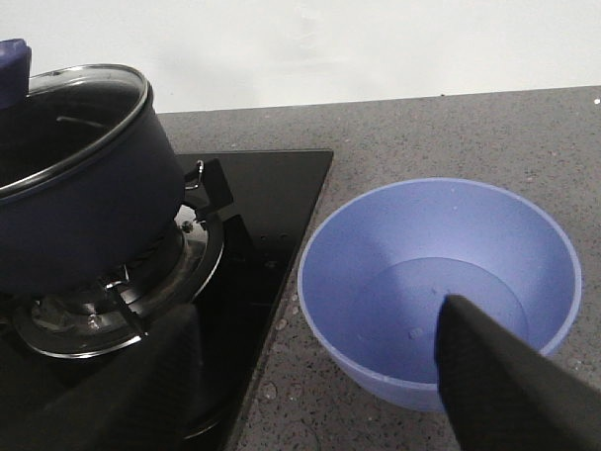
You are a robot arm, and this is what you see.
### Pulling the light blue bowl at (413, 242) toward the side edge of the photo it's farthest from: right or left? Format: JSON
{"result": "left"}

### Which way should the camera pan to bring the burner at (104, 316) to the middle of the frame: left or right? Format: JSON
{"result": "left"}

